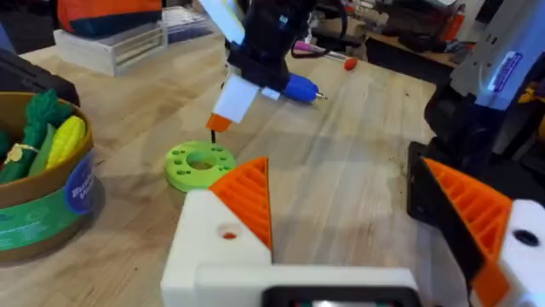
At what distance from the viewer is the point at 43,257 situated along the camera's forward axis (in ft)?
0.91

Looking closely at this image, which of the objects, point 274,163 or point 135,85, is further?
point 135,85

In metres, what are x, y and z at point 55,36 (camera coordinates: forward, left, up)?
(0.539, 0.373, 0.209)

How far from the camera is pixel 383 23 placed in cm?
174.8

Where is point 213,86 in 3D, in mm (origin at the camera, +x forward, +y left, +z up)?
(602, 110, 136)

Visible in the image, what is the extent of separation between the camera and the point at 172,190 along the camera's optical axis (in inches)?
14.59

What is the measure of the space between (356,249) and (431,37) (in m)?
1.71

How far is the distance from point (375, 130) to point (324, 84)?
0.609 feet

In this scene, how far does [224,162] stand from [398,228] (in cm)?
23.8

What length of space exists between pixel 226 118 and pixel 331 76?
0.49 metres

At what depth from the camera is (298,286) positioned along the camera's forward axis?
0.10 meters

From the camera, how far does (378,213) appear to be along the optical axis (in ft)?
1.34

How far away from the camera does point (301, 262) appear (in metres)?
0.33

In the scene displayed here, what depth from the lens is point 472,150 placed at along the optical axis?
408 mm

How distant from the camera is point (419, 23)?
1798 millimetres

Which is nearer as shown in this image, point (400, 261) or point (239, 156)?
point (400, 261)

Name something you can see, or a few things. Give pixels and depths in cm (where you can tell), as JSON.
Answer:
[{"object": "blue screwdriver", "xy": [298, 88], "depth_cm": 59.4}, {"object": "green bucket", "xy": [43, 213], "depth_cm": 24.6}, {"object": "small black screw", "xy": [212, 137]}]

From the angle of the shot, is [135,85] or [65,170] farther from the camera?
[135,85]
